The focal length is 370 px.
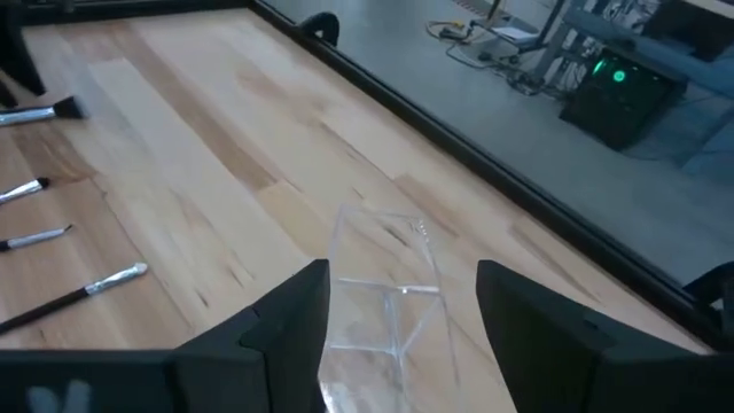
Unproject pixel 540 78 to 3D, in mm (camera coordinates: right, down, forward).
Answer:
(1272, -956, 2726)

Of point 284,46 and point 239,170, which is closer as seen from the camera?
point 239,170

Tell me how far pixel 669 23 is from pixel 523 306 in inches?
116.76

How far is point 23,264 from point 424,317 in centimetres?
27.9

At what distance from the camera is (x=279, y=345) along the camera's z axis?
0.063 metres

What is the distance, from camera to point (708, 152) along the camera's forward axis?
7.864 feet

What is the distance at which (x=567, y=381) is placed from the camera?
0.065 meters

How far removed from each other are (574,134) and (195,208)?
258.1 cm

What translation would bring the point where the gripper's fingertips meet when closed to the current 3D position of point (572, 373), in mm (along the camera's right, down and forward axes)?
(25, 10, -46)

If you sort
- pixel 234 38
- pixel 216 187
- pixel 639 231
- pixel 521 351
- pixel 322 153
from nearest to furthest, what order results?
pixel 521 351
pixel 216 187
pixel 322 153
pixel 234 38
pixel 639 231

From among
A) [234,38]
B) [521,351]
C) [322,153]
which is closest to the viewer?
[521,351]

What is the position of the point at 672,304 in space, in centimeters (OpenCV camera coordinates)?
(27.5, 8.7, 33.2)

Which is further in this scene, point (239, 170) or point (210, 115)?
point (210, 115)

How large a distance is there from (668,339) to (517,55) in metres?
3.141

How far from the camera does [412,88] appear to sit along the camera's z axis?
2351 millimetres

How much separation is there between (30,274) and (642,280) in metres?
0.490

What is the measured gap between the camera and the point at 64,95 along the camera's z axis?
36.6 cm

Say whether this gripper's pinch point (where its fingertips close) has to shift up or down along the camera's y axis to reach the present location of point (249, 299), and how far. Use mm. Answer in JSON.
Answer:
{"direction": "down", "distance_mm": 46}

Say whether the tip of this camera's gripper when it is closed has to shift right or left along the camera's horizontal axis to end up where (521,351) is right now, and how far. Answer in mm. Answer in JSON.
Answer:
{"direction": "right", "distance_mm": 23}

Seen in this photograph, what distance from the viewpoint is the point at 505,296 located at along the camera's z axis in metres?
0.087

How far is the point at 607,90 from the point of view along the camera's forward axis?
7.566 feet

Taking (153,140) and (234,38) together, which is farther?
(234,38)

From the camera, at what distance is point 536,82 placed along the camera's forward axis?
2.730 metres

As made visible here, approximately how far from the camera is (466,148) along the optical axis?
42.7 centimetres

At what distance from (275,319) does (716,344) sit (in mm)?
405

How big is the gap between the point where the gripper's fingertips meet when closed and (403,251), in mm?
215

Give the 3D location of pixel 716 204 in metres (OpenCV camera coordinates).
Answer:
(2.027, -0.021, 2.146)
